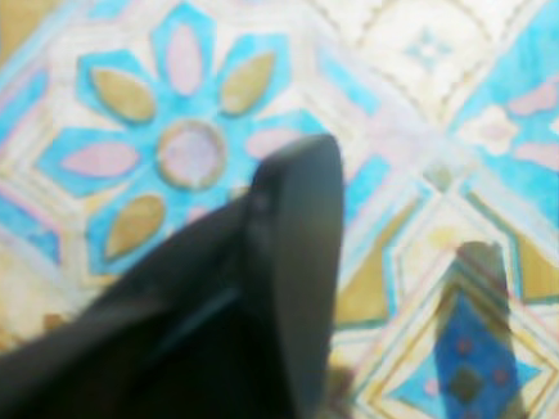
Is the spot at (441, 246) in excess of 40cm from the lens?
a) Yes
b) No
b)
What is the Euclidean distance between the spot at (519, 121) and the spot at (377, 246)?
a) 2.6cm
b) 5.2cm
b)
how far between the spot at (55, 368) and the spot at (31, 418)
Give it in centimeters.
0.7cm
